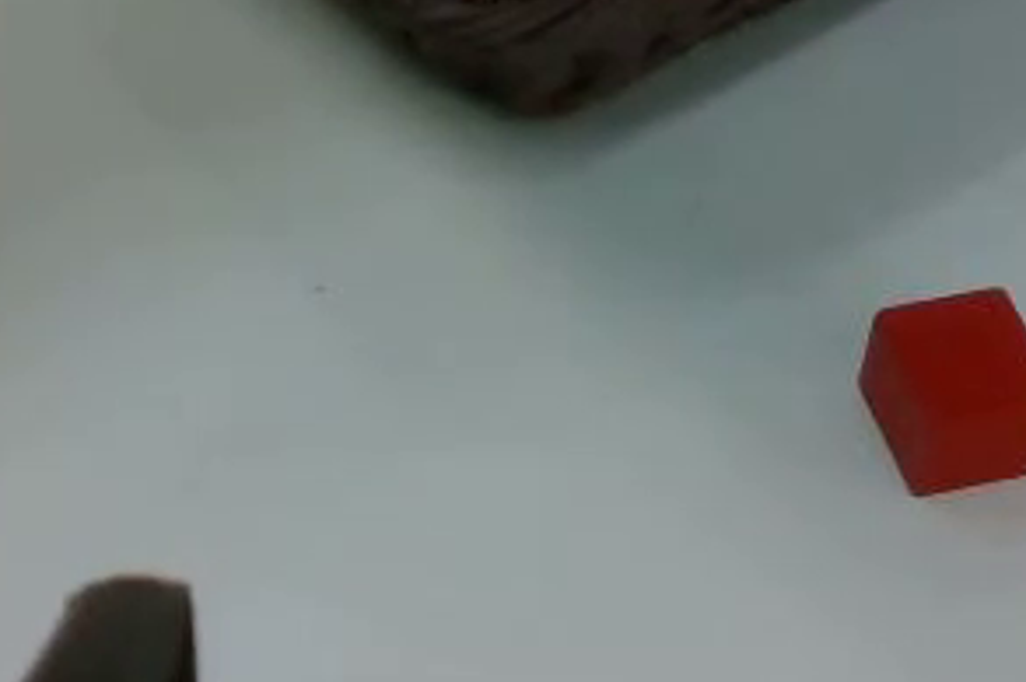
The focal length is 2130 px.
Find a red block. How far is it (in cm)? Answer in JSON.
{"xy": [961, 386], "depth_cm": 43.3}
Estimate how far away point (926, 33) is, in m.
0.54
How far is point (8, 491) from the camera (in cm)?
45.8
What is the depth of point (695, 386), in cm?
46.9
